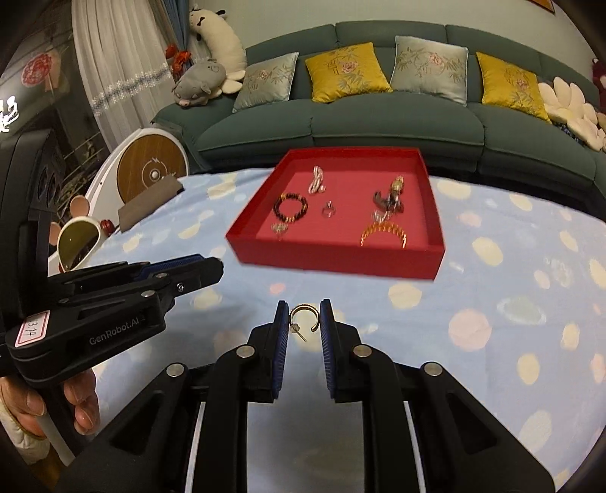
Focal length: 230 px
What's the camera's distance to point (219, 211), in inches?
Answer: 16.0 inches
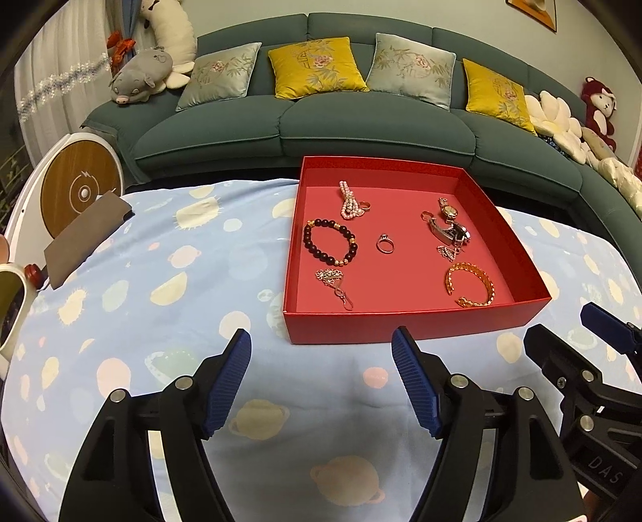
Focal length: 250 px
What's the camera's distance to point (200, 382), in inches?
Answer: 2.8 inches
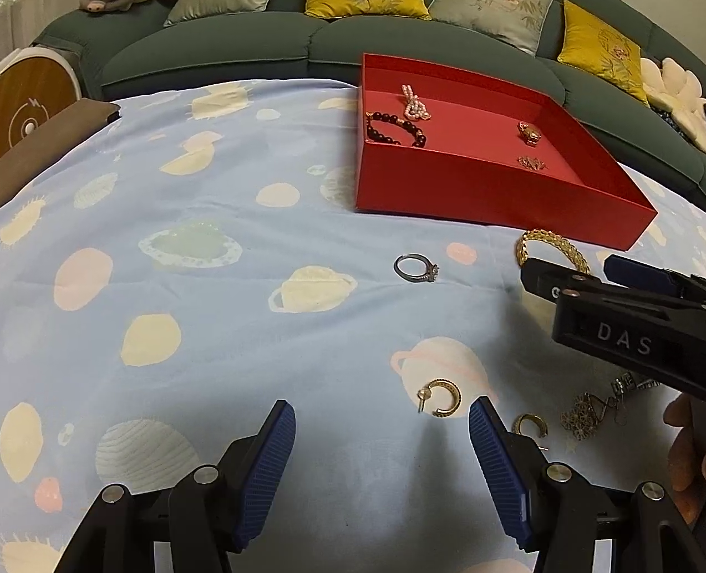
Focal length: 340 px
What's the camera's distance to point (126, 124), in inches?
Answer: 11.6 inches
